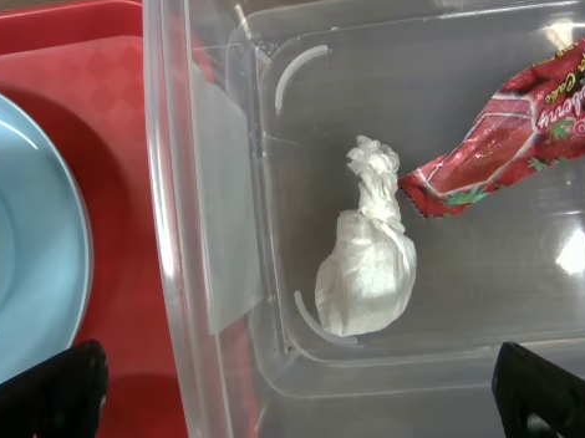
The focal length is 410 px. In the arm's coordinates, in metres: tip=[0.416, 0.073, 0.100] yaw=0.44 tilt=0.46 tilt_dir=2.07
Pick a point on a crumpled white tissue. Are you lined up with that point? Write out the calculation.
Crumpled white tissue: pixel (369, 270)
Spot straight below the gripper: (307, 289)
Error right in the image: about 0.026 m
Error up in the image: about 0.014 m
Image right, in the arm's axes = (cos(yaw), sin(yaw)) = (cos(0.44), sin(0.44)) = (0.905, 0.426)
Image up, in the arm's axes = (-sin(yaw), cos(yaw)) = (-0.426, 0.905)
Move = error right * image right + error up * image up = 0.026 * (0.905, 0.426) + 0.014 * (-0.426, 0.905) = (0.018, 0.024) m
Target = tip + move = (0.416, 0.073) + (0.018, 0.024) = (0.434, 0.097) m
Distance to move = sqrt(0.018^2 + 0.024^2) = 0.030 m
Lined up (within 0.02 m)? 0.030 >= 0.02, so no
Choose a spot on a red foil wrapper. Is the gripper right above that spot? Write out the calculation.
Red foil wrapper: pixel (540, 108)
Spot straight below the gripper: (307, 289)
Error right in the image: about 0.106 m
Error up in the image: about 0.085 m
Image right, in the arm's axes = (cos(yaw), sin(yaw)) = (cos(0.44), sin(0.44)) = (0.905, 0.426)
Image up, in the arm's axes = (-sin(yaw), cos(yaw)) = (-0.426, 0.905)
Move = error right * image right + error up * image up = 0.106 * (0.905, 0.426) + 0.085 * (-0.426, 0.905) = (0.060, 0.122) m
Target = tip + move = (0.416, 0.073) + (0.060, 0.122) = (0.476, 0.195) m
Distance to move = sqrt(0.060^2 + 0.122^2) = 0.136 m
Lined up (within 0.02 m)? 0.136 >= 0.02, so no
